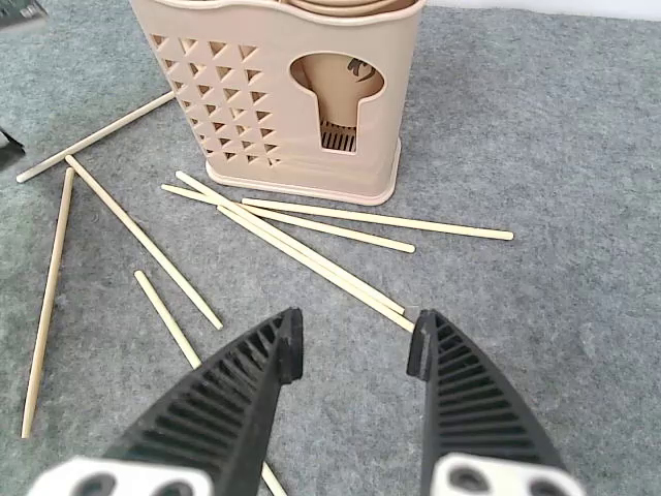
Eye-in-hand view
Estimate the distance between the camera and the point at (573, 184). 13.8 inches
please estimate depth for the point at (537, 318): 11.9 inches
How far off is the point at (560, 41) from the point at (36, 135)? 17.8 inches
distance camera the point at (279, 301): 12.2 inches
